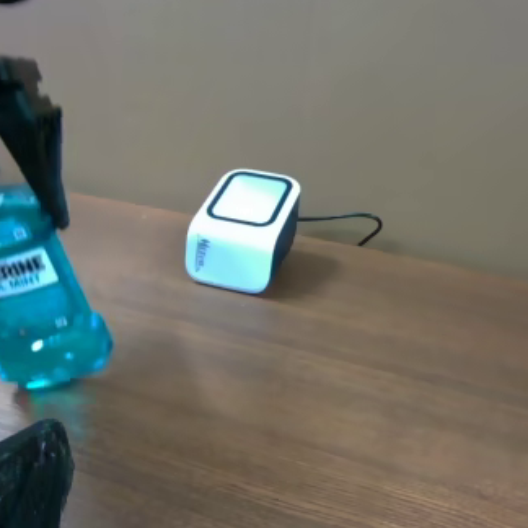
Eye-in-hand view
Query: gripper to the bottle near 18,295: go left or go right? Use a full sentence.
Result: The lateral correction needed for the bottle near 18,295 is to the left.
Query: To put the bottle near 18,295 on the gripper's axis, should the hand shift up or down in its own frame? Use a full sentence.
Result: To aim directly at the bottle near 18,295, the end effector must shift, in its own frame, down.
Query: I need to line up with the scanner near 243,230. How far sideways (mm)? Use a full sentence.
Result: The side offset from the fingertips to the scanner near 243,230 works out to 81 mm to the left.
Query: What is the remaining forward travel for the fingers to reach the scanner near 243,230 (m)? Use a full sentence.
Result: The gripper's remaining advance to be level with the scanner near 243,230 is 0.397 m.
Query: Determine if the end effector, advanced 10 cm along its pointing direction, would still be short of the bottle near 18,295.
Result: Yes.
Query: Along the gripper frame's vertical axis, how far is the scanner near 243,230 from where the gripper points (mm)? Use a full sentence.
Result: The TCP, moving up or down in gripper coordinates to center on the scanner near 243,230, needs to go 120 mm down.
